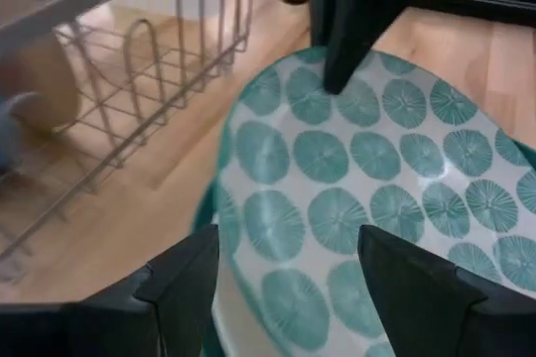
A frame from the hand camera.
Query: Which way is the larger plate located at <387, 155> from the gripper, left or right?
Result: right
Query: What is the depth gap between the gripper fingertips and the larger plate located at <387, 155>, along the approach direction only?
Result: 9.2 centimeters
